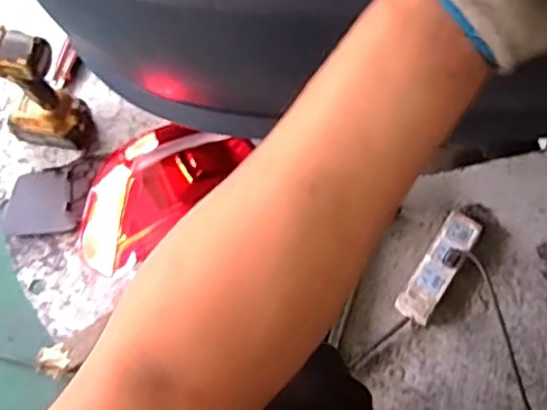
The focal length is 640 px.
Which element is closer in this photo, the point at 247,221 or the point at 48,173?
the point at 247,221

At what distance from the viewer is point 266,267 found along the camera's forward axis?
1.031 feet

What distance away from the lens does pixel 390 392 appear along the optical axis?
2.892 ft

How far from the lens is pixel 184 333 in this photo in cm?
31.0

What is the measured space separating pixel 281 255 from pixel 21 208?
0.81 meters

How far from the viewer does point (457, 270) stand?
0.92 m

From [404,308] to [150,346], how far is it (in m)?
0.65

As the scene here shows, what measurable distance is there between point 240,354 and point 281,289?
3.8 cm

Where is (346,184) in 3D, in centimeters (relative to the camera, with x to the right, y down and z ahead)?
(3.6, -1.0, 31.1)

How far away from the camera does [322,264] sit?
1.051 ft

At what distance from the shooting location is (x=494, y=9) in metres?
0.30

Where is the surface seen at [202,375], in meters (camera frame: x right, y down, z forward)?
(-0.035, 0.083, 0.316)

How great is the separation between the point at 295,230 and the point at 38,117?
781 millimetres

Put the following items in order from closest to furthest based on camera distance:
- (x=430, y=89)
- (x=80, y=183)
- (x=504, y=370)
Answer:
(x=430, y=89) → (x=504, y=370) → (x=80, y=183)

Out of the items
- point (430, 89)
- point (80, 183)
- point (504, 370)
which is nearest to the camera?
point (430, 89)

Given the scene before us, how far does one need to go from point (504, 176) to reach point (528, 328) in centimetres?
23.6

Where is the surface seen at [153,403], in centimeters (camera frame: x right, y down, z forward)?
(-5.7, 9.4, 30.7)

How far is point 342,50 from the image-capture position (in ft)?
1.07

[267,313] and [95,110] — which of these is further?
[95,110]

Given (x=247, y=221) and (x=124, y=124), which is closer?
(x=247, y=221)

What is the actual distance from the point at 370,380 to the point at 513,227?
1.040 ft

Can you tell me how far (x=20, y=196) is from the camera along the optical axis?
3.364ft

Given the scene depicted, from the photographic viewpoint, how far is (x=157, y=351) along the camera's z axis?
30.8 centimetres
